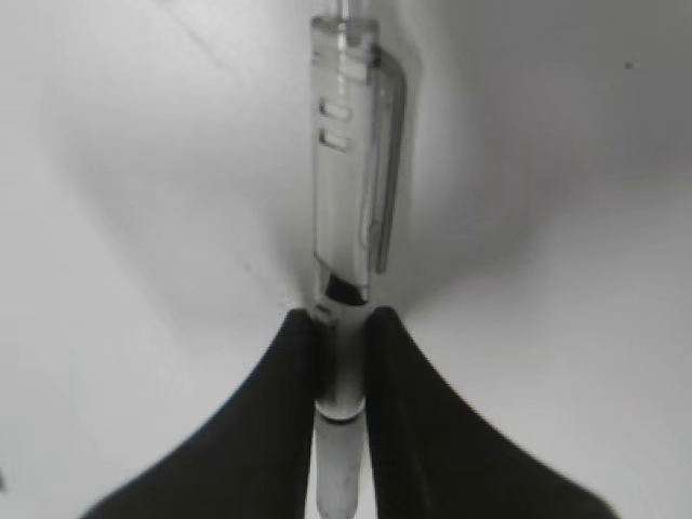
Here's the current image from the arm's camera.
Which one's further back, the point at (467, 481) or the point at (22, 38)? the point at (22, 38)
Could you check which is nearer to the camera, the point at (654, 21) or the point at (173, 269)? the point at (654, 21)
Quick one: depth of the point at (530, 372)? 13.7 cm
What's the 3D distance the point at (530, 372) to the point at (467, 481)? 8.3 cm
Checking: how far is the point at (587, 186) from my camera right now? 10.8 cm
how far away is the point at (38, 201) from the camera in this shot 10.8 cm
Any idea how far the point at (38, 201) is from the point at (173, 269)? 3.0 cm
